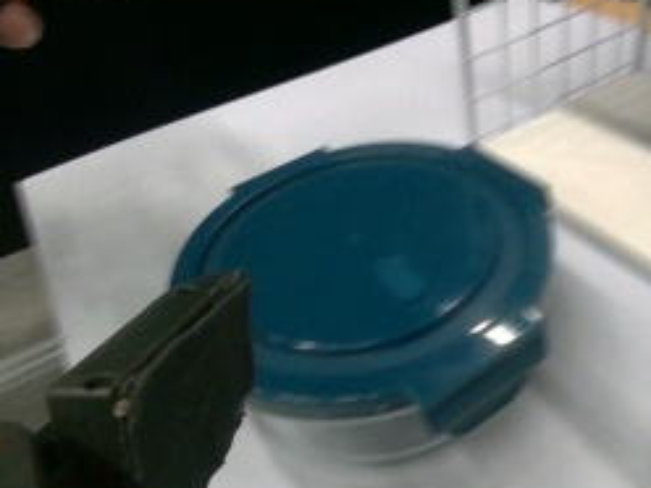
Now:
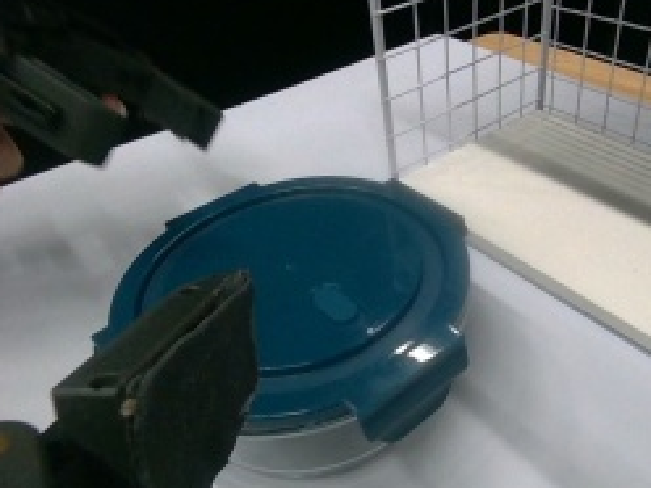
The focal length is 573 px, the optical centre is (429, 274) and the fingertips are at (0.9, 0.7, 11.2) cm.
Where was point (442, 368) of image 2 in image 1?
[514, 360]
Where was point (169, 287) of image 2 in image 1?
[229, 256]
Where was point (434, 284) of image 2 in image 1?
[513, 261]
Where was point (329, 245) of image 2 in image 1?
[398, 215]
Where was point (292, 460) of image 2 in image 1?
[355, 446]
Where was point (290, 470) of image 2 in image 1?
[352, 457]
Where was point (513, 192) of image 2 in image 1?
[604, 161]
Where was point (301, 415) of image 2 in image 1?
[360, 402]
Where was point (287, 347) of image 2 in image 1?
[351, 324]
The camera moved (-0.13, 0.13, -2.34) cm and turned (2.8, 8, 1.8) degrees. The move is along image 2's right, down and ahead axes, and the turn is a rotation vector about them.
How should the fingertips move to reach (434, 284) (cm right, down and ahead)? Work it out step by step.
Match in image 1: (513, 261)
Lens distortion: small
Corrected for the turn = (513, 261) rotated by (-2.8, -8, -1.8) degrees = (432, 288)
Disparity in y = 288 − 284 = 4 px, too small to triangulate
Depth ≈ 22.7 cm
Right of the camera = (x − centre x) × depth / focal length = (434 − 429) × 22.7 / 573 = 0.2 cm
Down from the camera = (y − centre y) × depth / focal length = (284 − 274) × 22.7 / 573 = 0.4 cm
Offset = (right, down, depth) − fingertips = (0.2, 0.4, 22.7) − (0.9, 0.7, 11.2) = (-0.7, -0.3, 11.5) cm
Is that point where the fingertips would close? no
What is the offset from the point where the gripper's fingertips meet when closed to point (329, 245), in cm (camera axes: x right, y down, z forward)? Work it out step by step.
Match in image 1: (398, 215)
Lens distortion: small
Corrected for the turn = (398, 215) rotated by (-2.8, -8, -1.8) degrees = (315, 245)
Disparity in x = 315 − 329 = -14 px
Pixels from centre = 315 − 429 = -114 px
Depth = (focal length × move right − pixels from centre × move ahead) / disparity = (573 × (-0.13) − (-114) × (-2.34)) / (-14) = (-74.49 − 266.76) / (-14) = -341.25 / (-14) = 24.4 cm
Right of the camera = (x − centre x) × depth / focal length = (329 − 429) × 24.4 / 573 = -4.3 cm
Down from the camera = (y − centre y) × depth / focal length = (245 − 274) × 24.4 / 573 = -1.2 cm
Offset = (right, down, depth) − fingertips = (-4.3, -1.2, 24.4) − (0.9, 0.7, 11.2) = (-5.2, -1.9, 13.2) cm
Is that point where the fingertips would close? no
